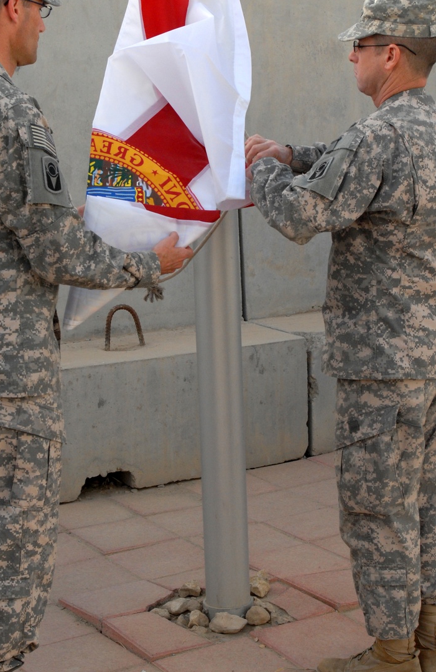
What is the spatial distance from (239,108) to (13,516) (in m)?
1.30

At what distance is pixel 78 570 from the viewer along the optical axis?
412 cm

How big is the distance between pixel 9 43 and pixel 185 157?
60 centimetres

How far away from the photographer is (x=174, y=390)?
508cm

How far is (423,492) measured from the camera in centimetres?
311

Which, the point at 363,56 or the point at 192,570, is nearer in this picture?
the point at 363,56

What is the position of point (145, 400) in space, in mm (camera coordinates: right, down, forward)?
(-343, 306, 5003)

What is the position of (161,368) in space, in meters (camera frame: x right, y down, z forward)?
(-0.27, 0.15, 5.02)

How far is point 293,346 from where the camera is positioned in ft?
17.7

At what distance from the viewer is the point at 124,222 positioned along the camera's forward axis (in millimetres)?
2896

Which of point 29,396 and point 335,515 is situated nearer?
point 29,396

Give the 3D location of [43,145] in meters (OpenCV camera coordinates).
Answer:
(-0.42, -0.46, 2.51)

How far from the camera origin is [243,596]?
3.62 metres

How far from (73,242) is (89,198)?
0.39 metres

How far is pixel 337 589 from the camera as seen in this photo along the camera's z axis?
12.7ft

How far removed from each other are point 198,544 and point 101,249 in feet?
6.68

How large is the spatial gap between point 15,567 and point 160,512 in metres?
2.15

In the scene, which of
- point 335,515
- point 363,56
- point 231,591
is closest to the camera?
point 363,56

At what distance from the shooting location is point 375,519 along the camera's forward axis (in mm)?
2993

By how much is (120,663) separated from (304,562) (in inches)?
40.5

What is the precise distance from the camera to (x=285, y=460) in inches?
217

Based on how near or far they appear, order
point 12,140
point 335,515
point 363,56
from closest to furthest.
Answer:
point 12,140 → point 363,56 → point 335,515
